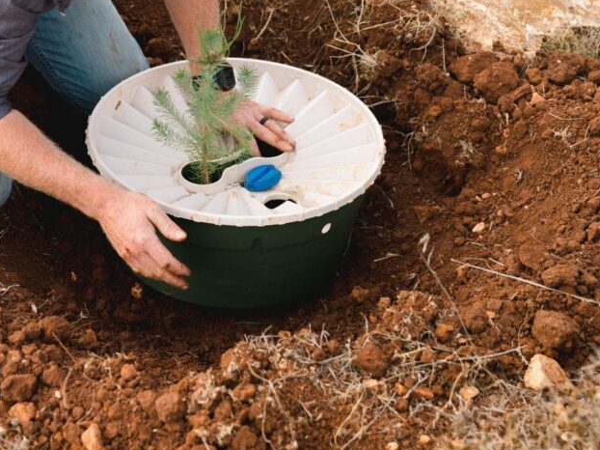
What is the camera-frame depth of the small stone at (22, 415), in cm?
204.9
